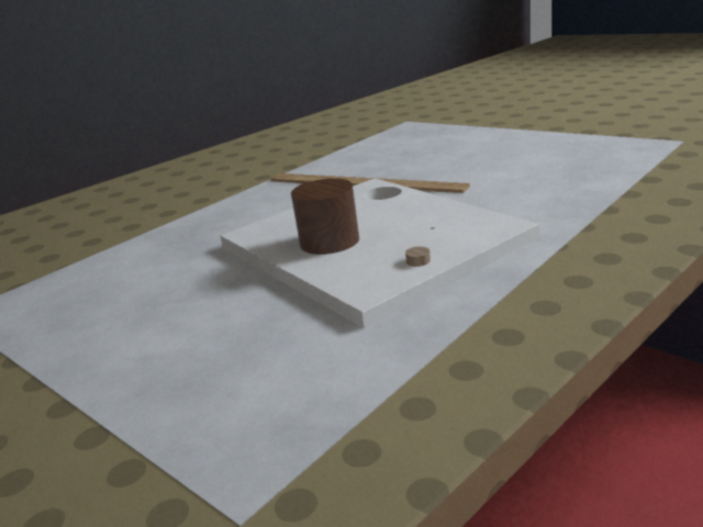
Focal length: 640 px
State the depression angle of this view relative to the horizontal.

25°

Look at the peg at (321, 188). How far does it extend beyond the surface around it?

4 cm

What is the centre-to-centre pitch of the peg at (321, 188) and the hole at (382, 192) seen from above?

11 cm

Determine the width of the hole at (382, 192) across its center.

4 cm

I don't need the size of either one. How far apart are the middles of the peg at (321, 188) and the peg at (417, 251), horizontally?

8 cm

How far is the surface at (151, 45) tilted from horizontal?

90°

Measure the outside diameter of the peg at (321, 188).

5 cm

